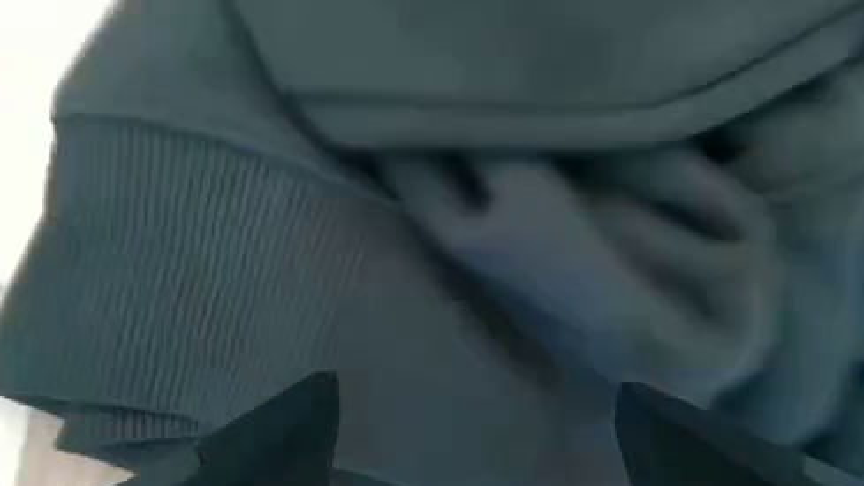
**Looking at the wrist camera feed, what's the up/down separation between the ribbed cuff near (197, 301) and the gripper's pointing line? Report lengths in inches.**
Up by 0.5 in.

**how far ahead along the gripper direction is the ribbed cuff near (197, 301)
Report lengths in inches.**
1.1 in.

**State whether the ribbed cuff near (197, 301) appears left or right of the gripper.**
Left.

